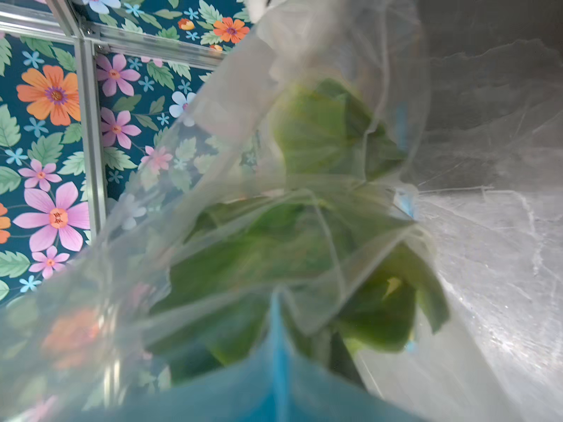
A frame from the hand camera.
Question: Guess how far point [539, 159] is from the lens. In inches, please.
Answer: 6.4 inches

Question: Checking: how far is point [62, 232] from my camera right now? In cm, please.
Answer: 56.3 centimetres

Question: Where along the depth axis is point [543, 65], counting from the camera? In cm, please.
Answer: 15.6 centimetres

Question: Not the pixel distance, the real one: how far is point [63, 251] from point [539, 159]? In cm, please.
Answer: 80.1 centimetres

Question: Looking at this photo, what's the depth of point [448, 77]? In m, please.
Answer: 0.213 metres

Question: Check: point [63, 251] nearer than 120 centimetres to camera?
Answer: yes

